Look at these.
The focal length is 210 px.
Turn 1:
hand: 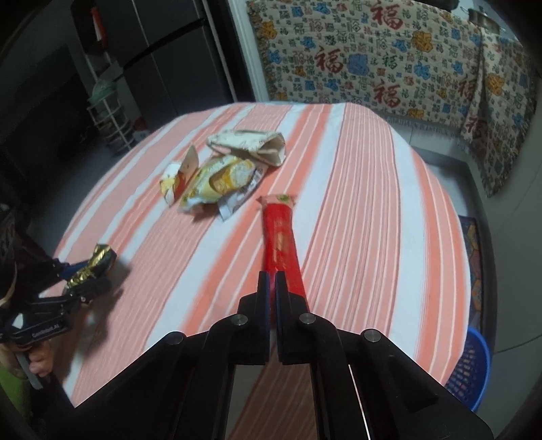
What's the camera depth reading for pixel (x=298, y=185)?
Around 0.217 metres
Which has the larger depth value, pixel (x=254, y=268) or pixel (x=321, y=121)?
Pixel (x=321, y=121)
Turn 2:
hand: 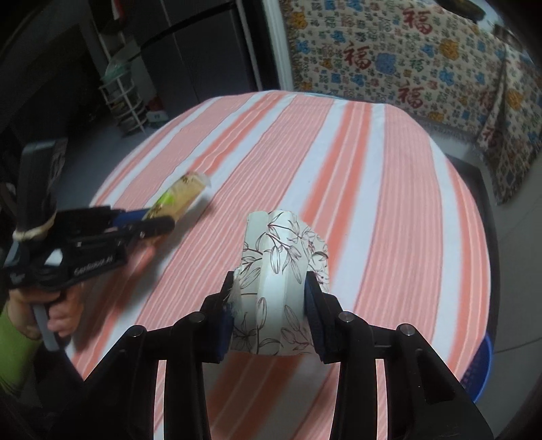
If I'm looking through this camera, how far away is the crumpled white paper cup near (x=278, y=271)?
Around 0.105 metres
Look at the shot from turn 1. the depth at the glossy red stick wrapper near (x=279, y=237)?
Around 0.159 metres
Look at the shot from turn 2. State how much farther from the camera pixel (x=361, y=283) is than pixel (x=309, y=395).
Around 0.040 metres
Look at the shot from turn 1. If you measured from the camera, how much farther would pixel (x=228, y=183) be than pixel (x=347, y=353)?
Around 0.133 metres
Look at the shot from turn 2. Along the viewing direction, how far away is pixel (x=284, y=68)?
Around 0.689 metres
